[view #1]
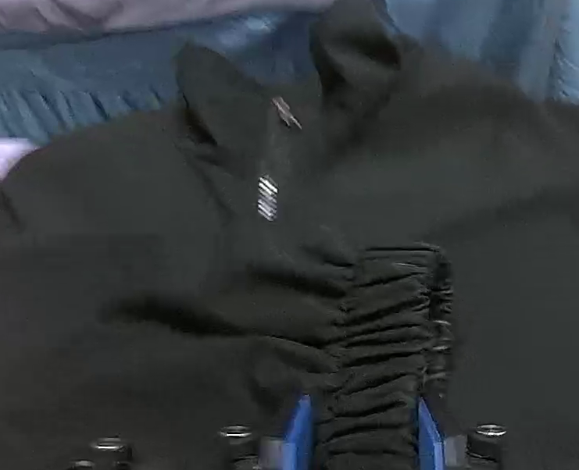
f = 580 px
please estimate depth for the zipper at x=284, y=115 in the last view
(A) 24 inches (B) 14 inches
B
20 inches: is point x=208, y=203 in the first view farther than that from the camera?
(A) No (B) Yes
A
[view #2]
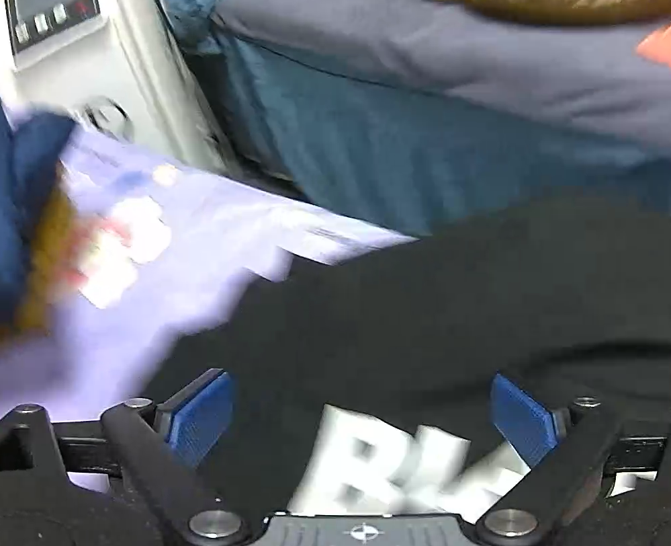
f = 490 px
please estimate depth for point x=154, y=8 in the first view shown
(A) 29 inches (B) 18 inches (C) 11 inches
A
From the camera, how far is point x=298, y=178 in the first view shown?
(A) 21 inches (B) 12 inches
B
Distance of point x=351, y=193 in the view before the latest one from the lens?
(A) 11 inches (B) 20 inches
A
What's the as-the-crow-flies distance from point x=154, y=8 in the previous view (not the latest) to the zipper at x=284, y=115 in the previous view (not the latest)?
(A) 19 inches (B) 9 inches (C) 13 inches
A
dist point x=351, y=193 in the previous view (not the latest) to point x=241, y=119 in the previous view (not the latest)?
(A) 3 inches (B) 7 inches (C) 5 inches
A
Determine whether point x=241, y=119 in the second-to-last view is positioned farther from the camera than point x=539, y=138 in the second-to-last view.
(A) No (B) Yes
B
